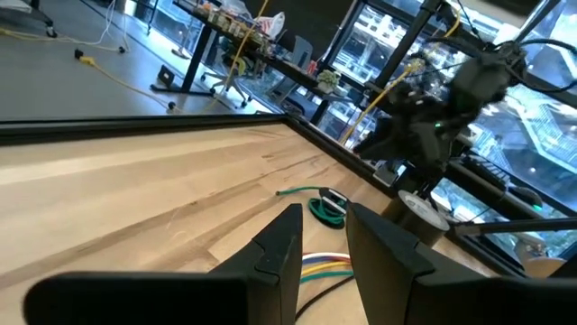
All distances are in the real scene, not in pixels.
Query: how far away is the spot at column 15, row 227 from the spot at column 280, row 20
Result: approximately 3.84 m
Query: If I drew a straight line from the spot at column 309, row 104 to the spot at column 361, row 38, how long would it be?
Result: approximately 1.04 m
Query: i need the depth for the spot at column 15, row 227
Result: approximately 0.22 m
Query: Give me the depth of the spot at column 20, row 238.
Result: approximately 0.22 m
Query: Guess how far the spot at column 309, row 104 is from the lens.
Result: approximately 3.31 m
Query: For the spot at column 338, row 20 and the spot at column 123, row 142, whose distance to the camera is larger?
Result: the spot at column 338, row 20
